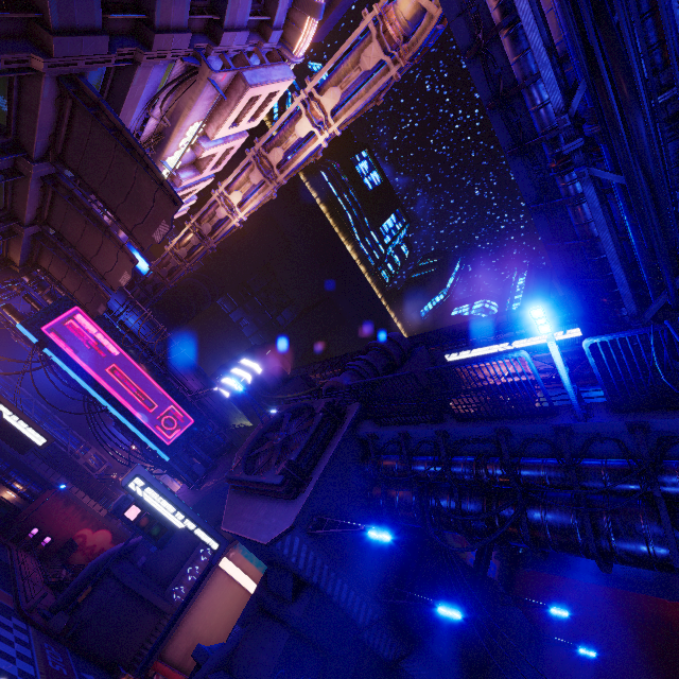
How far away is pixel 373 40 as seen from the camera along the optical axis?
1509cm

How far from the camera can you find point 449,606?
11.2 m

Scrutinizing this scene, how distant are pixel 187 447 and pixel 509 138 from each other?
30.4m

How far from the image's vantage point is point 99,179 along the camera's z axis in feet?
39.9

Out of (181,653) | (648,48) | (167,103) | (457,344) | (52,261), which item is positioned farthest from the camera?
(457,344)

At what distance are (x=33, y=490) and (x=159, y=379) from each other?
2636 centimetres

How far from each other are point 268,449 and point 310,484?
3.46 m

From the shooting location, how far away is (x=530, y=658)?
65.2 feet

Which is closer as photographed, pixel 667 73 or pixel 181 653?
pixel 667 73

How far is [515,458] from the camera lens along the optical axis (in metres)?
10.0

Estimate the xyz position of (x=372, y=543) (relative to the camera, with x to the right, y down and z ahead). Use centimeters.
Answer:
(131, 798, 1327)

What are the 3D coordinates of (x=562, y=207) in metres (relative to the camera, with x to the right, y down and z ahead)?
(7.45, -4.41, 11.33)

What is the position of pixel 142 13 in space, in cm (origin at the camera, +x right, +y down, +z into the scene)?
(-564, -935, 973)

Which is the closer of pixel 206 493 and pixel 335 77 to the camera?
pixel 335 77

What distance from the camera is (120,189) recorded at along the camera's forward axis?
1198cm

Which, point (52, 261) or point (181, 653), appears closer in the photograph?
point (52, 261)

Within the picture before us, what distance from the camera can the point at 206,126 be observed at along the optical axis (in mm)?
15078

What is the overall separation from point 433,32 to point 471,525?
19252mm

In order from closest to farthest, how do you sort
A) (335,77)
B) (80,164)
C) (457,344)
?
(80,164), (335,77), (457,344)

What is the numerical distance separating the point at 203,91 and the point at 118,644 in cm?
3208

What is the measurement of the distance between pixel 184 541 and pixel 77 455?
2334 centimetres

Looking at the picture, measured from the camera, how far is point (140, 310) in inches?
912

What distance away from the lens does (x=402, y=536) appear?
1453cm
